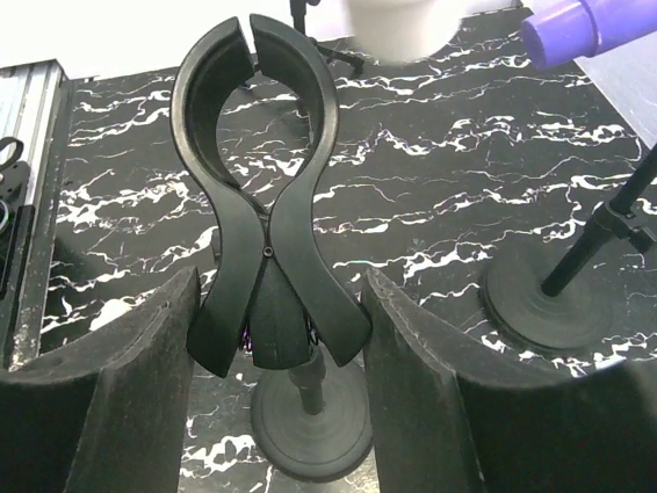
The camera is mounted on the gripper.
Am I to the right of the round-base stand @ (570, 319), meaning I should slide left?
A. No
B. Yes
A. No
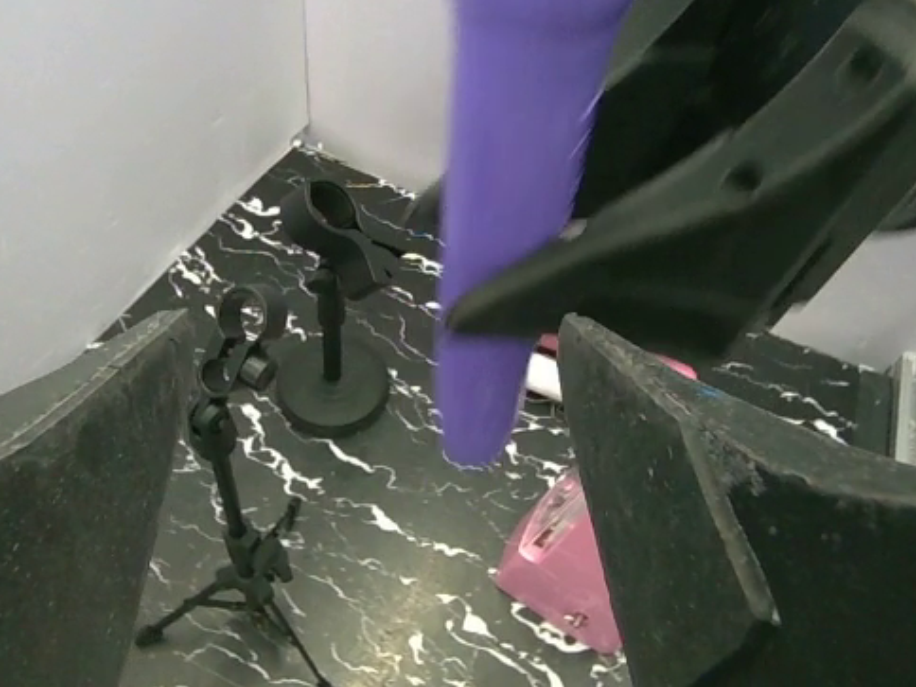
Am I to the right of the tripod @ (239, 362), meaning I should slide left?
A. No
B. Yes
B. Yes
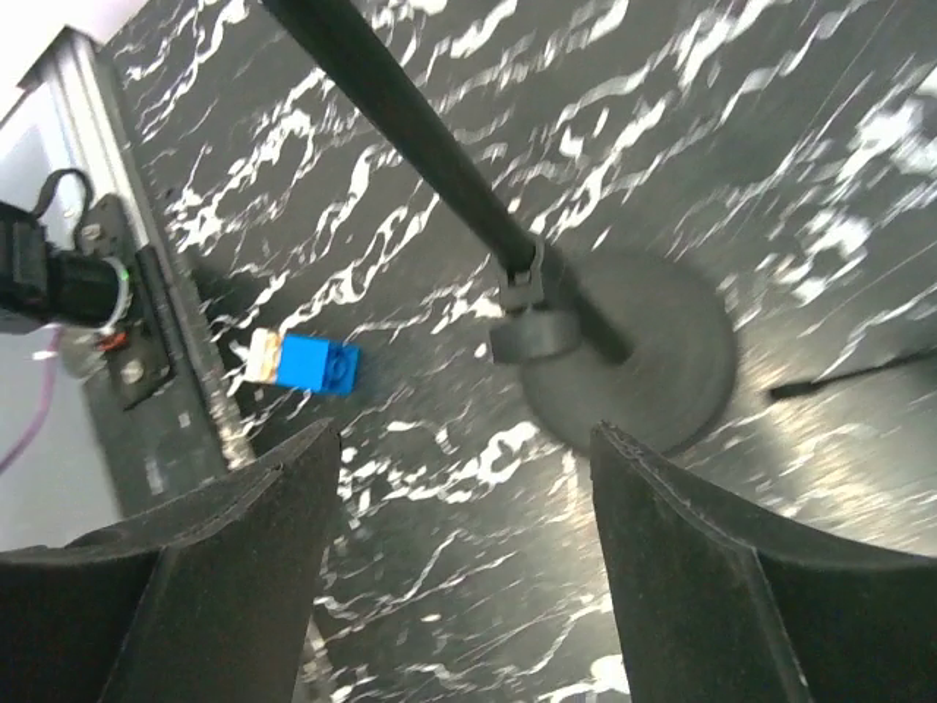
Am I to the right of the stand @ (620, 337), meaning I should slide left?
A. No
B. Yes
A. No
